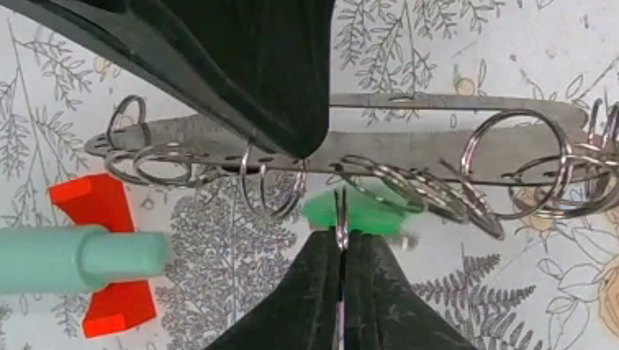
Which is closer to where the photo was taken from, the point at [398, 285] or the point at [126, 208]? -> point at [398, 285]
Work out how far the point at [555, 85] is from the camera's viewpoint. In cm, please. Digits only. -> 27.9
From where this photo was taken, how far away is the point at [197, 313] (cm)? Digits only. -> 35.0
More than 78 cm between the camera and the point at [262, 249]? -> no
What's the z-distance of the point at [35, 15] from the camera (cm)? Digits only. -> 11.5
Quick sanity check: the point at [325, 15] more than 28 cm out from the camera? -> no
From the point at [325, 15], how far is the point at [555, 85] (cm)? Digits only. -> 16.6
